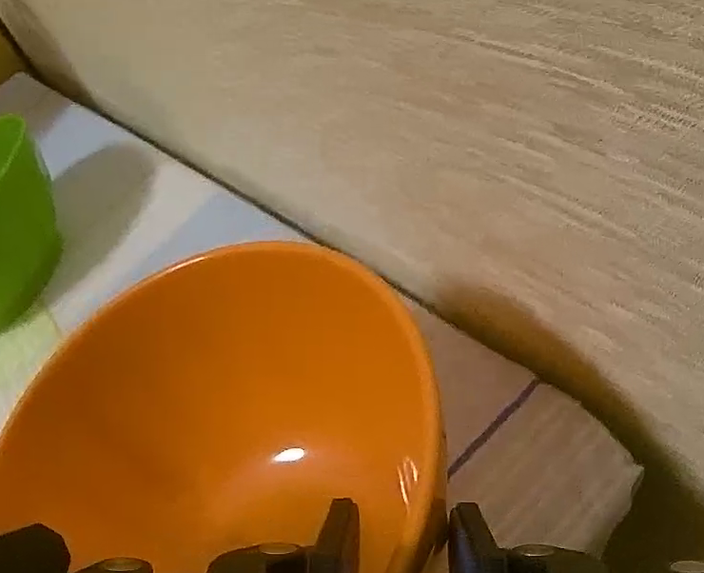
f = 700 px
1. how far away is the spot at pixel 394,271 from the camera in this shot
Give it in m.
Approx. 0.293 m.
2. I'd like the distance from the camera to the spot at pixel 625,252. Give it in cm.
Approx. 15.7 cm.
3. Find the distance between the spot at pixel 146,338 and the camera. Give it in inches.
Approx. 8.1 in.
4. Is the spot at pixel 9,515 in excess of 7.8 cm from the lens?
Yes.
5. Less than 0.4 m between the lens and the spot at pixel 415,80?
Yes.
